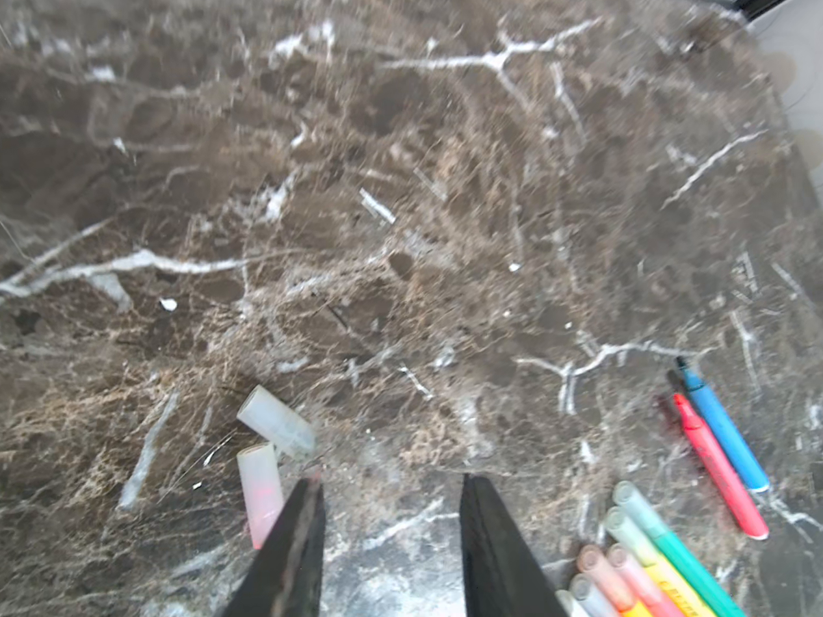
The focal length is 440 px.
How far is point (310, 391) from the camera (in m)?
0.214
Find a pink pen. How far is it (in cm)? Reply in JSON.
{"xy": [660, 604], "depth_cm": 26.9}
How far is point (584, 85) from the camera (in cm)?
37.8
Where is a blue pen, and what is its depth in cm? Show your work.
Position in the image: (704, 398)
Endpoints: (677, 357), (763, 491)
Apparent size = √((763 - 677)² + (491 - 357)²) = 159 px
Actual size ≈ 11.9 cm
Depth = focal length × actual size / apparent size = 440 × 11.9 / 159 = 32.9 cm
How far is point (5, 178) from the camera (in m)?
0.178
